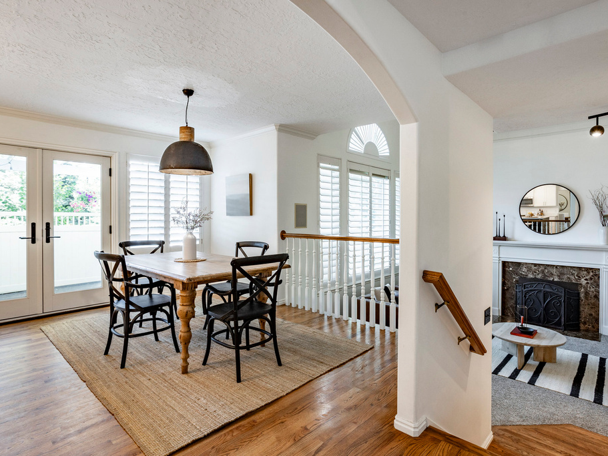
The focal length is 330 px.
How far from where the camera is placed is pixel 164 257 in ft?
11.8

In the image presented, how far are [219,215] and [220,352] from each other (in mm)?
2854

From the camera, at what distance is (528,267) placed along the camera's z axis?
522 cm

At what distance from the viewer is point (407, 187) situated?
1911 mm

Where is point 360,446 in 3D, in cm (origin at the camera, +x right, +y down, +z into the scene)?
(30, 116, 177)

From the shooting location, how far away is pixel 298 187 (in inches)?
185

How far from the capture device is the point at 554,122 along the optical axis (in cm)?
359

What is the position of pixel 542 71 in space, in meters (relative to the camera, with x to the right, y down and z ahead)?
(1.50, -0.99, 2.06)

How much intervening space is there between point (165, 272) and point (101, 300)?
268cm

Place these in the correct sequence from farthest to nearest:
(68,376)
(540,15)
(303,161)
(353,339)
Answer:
1. (303,161)
2. (353,339)
3. (68,376)
4. (540,15)

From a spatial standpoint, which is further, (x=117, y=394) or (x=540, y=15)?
(x=117, y=394)

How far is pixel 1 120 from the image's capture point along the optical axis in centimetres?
386

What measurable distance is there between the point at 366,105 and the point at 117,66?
7.66 ft

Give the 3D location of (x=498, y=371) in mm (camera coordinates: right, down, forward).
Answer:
(2307, 1702, 3899)

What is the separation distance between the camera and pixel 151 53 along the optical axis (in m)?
2.49

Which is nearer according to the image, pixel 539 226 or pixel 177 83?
pixel 177 83

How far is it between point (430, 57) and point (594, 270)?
457 cm

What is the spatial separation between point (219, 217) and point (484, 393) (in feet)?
13.8

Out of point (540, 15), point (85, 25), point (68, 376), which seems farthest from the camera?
point (68, 376)

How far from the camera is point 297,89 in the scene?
125 inches

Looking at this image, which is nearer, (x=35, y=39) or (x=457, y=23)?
(x=457, y=23)

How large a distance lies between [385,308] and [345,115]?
226 cm

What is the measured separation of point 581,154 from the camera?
15.7 feet
